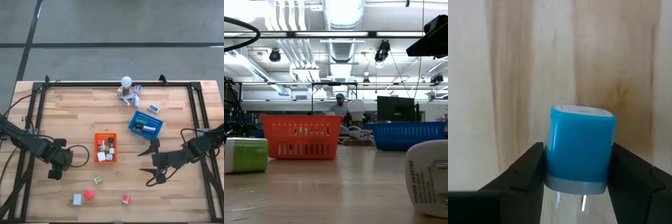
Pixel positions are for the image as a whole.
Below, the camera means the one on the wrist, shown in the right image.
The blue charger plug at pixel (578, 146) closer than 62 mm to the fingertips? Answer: yes
